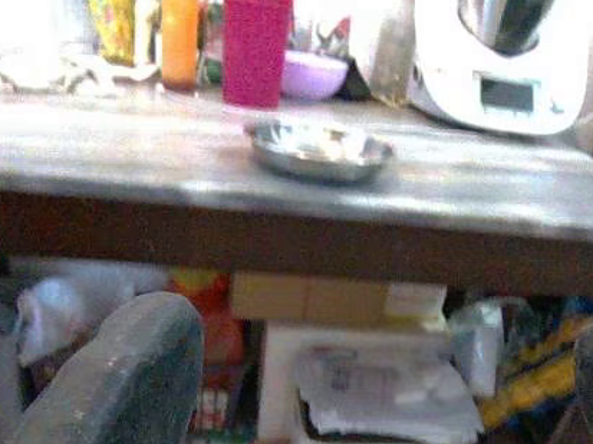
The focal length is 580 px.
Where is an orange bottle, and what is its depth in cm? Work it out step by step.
Pixel: (181, 33)
Edge pixels: (161, 35), (197, 35)
Apparent size = 197 − 161 = 36 px
True size ≈ 4.9 cm
Depth = focal length × true size ÷ apparent size = 580 × 4.9 ÷ 36 = 78.9 cm
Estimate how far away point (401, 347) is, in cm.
113.7
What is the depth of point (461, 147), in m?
0.779
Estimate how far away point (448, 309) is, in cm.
122.8
